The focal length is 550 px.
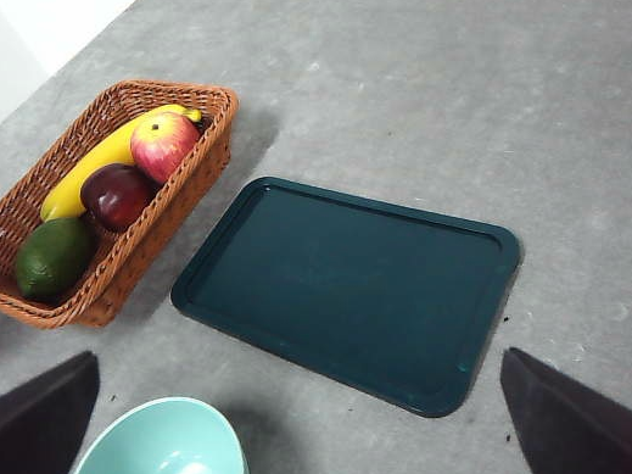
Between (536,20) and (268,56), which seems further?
(268,56)

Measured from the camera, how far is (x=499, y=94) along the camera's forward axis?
0.55 meters

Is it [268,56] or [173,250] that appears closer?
[173,250]

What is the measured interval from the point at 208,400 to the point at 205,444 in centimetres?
4.8

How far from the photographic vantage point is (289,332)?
438 mm

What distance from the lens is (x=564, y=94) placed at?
0.52 metres

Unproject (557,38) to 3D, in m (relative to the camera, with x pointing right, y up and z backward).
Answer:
(0.247, 0.204, -0.573)

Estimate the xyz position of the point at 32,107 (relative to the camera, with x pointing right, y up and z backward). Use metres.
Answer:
(-0.412, 0.188, -0.789)

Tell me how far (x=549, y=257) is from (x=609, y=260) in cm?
3.9

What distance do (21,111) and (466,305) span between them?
703 millimetres

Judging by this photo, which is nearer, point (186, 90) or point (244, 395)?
point (244, 395)

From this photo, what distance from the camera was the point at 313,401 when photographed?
1.311 feet

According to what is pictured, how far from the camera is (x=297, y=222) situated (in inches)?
19.99

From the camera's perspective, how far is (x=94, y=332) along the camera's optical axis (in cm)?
49.5

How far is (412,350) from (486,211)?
14.1 centimetres

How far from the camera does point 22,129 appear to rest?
2.484ft

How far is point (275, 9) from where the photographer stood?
0.78m

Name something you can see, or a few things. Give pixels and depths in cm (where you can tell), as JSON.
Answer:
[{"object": "dark teal tray", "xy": [351, 291], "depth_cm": 44.5}, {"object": "red-orange apple", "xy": [166, 145], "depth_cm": 52.5}, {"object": "banana", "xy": [85, 171], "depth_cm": 56.2}, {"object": "avocado", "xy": [54, 257], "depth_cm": 49.0}, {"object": "wicker basket", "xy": [17, 286]}, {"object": "dark maroon fruit", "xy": [117, 194], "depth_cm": 51.1}]
